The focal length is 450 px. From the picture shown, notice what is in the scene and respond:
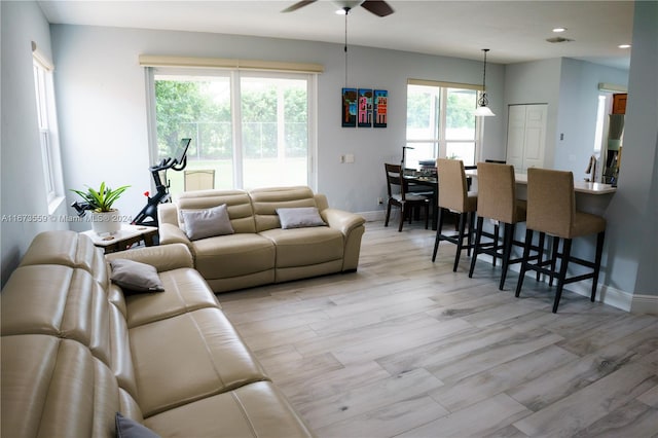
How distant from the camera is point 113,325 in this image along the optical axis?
2135 millimetres

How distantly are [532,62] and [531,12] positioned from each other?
3.41 m

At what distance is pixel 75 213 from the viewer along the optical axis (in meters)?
5.15

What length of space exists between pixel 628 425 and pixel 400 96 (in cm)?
556

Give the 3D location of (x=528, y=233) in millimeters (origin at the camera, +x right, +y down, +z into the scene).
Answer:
(1745, 130, 3885)

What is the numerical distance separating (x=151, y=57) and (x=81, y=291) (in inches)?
154

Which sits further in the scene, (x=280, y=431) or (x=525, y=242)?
(x=525, y=242)

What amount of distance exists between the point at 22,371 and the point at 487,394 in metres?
2.17

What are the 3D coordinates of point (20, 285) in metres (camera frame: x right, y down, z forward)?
(-1.30, 0.28, 1.87)

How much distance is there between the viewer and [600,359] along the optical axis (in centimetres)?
282

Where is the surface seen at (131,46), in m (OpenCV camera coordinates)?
(-2.27, -1.98, 5.12)

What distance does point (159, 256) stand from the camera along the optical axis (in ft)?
10.7

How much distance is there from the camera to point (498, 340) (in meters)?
3.07

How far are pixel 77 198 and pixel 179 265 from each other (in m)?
2.63

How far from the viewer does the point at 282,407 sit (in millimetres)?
1627

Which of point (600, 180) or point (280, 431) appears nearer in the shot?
point (280, 431)

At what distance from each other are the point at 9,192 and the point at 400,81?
18.3 ft

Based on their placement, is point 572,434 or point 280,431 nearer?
point 280,431

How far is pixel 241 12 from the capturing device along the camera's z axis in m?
4.52

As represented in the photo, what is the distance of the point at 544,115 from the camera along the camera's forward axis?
7.49 metres

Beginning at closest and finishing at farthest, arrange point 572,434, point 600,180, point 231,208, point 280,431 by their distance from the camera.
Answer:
1. point 280,431
2. point 572,434
3. point 231,208
4. point 600,180

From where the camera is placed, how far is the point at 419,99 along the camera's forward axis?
7.26 meters

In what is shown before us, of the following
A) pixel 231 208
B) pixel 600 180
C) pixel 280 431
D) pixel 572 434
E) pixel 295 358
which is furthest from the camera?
pixel 600 180
